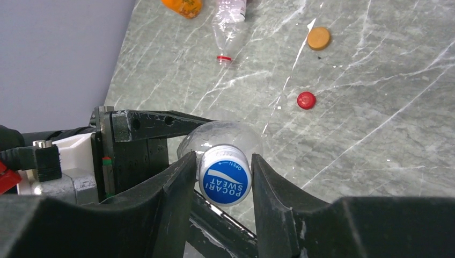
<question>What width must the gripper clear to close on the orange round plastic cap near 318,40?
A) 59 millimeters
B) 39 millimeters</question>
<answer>B</answer>
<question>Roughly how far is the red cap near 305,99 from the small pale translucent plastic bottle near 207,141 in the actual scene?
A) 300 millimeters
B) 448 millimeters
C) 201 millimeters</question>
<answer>A</answer>
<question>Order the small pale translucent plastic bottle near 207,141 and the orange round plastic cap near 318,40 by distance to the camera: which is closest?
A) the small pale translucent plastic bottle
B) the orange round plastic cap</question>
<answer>A</answer>
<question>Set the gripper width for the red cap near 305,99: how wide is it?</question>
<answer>33 millimeters</answer>
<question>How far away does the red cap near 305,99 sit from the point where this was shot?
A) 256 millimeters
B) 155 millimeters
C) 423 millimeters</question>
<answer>C</answer>
